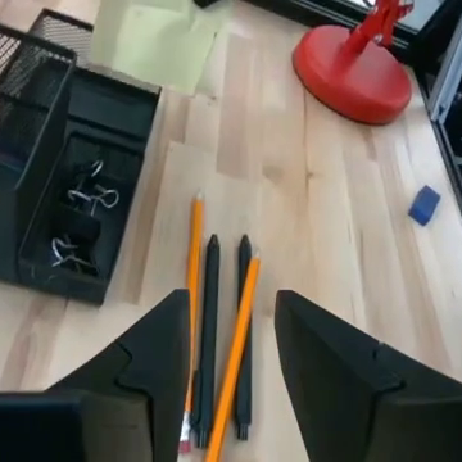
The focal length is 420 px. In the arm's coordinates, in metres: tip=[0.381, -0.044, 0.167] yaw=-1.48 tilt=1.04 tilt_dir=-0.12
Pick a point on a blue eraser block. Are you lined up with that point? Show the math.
Blue eraser block: pixel (426, 200)
Spot straight below the gripper: (121, 434)
Offset right in the picture ~ 0.278 m
Offset up in the picture ~ 0.230 m
Picture right, in the arm's axes = (cos(yaw), sin(yaw)) = (cos(-1.48), sin(-1.48)) = (0.091, -0.996)
Picture up, in the arm's axes = (-sin(yaw), cos(yaw)) = (0.996, 0.091)
Move = offset right * picture right + offset up * picture up = 0.278 * (0.091, -0.996) + 0.230 * (0.996, 0.091) = (0.254, -0.256) m
New position = tip + move = (0.381, -0.044) + (0.254, -0.256) = (0.635, -0.300) m
Length of the move = sqrt(0.254**2 + (-0.256)**2) = 0.361 m
Lined up (within 0.02 m)? 0.361 >= 0.02, so no
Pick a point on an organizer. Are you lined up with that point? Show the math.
Organizer: pixel (4, 76)
Spot straight below the gripper: (121, 434)
Offset right in the picture ~ -0.106 m
Offset up in the picture ~ 0.173 m
Picture right, in the arm's axes = (cos(yaw), sin(yaw)) = (cos(-1.48), sin(-1.48)) = (0.091, -0.996)
Picture up, in the arm's axes = (-sin(yaw), cos(yaw)) = (0.996, 0.091)
Move = offset right * picture right + offset up * picture up = -0.106 * (0.091, -0.996) + 0.173 * (0.996, 0.091) = (0.163, 0.121) m
New position = tip + move = (0.381, -0.044) + (0.163, 0.121) = (0.544, 0.077) m
Length of the move = sqrt(0.163**2 + 0.121**2) = 0.203 m
Lined up (within 0.02 m)? 0.203 >= 0.02, so no
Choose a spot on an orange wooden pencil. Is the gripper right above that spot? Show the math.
Orange wooden pencil: pixel (247, 306)
Spot straight below the gripper: (121, 434)
Offset right in the picture ~ 0.074 m
Offset up in the picture ~ 0.083 m
Picture right, in the arm's axes = (cos(yaw), sin(yaw)) = (cos(-1.48), sin(-1.48)) = (0.091, -0.996)
Picture up, in the arm's axes = (-sin(yaw), cos(yaw)) = (0.996, 0.091)
Move = offset right * picture right + offset up * picture up = 0.074 * (0.091, -0.996) + 0.083 * (0.996, 0.091) = (0.089, -0.066) m
New position = tip + move = (0.381, -0.044) + (0.089, -0.066) = (0.470, -0.110) m
Length of the move = sqrt(0.089**2 + (-0.066)**2) = 0.111 m
Lined up (within 0.02 m)? 0.111 >= 0.02, so no
